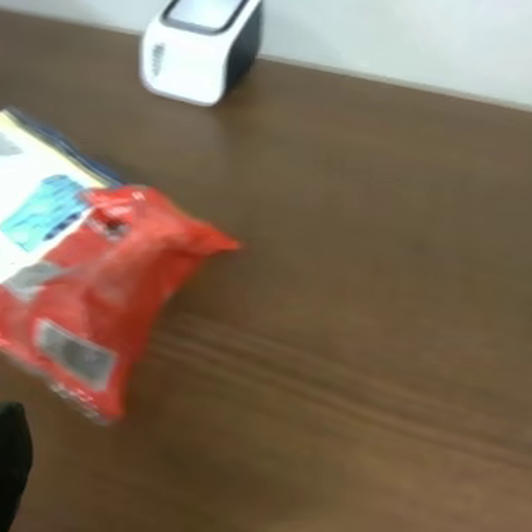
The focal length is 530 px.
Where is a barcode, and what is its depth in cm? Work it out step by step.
Pixel: (87, 361)
Edges: (36, 339), (110, 374)
Apparent size = sqrt((110 - 36)^2 + (374 - 339)^2) = 82 px
Real size ≈ 4.2 cm
Depth = focal length * real size / apparent size = 530 * 4.2 / 82 = 27.1 cm
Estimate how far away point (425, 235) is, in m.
0.397
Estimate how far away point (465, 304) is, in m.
0.348
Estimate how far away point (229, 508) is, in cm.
24.1
